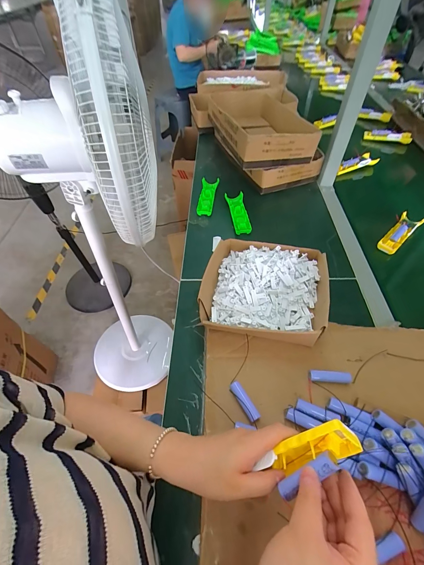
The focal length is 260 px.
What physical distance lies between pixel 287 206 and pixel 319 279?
374mm

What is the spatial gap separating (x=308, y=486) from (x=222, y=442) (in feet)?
0.32

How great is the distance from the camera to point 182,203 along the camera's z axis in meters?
1.71

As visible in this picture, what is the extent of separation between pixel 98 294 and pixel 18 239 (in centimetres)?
76.0

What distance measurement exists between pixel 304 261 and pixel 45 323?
1353mm

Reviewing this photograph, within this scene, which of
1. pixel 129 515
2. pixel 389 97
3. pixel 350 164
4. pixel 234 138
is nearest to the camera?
pixel 129 515

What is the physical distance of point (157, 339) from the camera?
1.22 m

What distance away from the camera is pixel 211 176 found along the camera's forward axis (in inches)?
34.42

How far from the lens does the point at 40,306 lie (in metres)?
1.43

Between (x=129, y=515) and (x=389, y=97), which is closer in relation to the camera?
(x=129, y=515)

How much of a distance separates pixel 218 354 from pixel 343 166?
30.88 inches

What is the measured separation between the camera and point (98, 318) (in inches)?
54.25

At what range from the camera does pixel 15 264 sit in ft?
5.32

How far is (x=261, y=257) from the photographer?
0.56 metres

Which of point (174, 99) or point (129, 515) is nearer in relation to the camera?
point (129, 515)

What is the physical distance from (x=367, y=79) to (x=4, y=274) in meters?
1.90

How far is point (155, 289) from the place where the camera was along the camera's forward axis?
1.49 m

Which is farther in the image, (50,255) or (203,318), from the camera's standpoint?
(50,255)

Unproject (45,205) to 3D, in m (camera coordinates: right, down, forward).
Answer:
(-0.645, -0.295, 1.032)

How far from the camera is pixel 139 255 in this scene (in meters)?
1.66

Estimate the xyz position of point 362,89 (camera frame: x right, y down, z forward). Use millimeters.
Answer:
(361, -462, 659)

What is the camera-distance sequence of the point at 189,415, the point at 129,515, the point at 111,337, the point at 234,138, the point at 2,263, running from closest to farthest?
the point at 129,515 → the point at 189,415 → the point at 234,138 → the point at 111,337 → the point at 2,263

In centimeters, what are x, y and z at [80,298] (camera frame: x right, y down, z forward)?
(-71.9, 9.1, 143.3)
